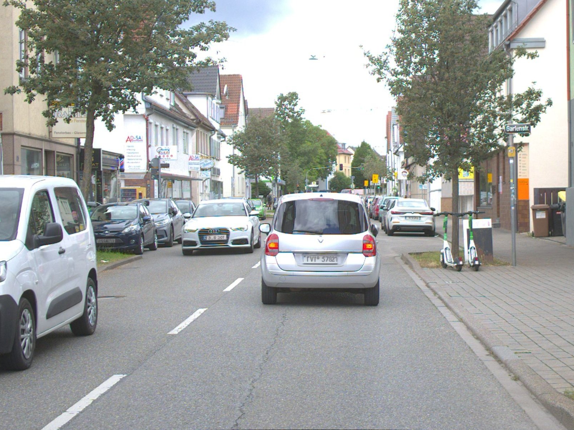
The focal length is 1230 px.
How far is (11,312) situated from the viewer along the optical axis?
1079 centimetres

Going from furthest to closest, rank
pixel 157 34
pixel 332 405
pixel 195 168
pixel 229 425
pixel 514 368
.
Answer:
pixel 195 168
pixel 157 34
pixel 514 368
pixel 332 405
pixel 229 425

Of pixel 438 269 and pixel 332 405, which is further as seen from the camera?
pixel 438 269

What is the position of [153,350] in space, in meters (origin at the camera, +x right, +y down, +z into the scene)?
(-1.33, 1.35, 12.33)

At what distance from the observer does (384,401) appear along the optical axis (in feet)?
31.0

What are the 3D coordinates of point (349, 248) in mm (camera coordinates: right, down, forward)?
(823, 446, 16260)

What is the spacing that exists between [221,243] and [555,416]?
23.9m

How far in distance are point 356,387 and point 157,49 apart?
1919 cm

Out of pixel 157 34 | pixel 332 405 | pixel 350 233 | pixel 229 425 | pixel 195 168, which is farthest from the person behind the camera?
pixel 195 168

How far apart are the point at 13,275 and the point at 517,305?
8325 mm

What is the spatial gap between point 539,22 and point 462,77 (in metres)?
17.5

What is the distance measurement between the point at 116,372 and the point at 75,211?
99.5 inches

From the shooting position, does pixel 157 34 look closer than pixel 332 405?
No

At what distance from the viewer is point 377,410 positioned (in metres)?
8.92

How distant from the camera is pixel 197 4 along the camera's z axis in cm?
2806

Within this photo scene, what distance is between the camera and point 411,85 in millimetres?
27830

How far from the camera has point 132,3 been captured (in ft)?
89.8

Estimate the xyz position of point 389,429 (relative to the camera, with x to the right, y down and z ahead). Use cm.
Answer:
(69, 144, 828)

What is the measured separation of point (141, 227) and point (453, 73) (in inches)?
406

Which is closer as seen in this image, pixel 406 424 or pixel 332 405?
pixel 406 424

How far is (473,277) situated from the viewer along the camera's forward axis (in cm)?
2396

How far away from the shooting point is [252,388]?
32.3ft

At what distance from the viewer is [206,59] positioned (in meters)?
29.4
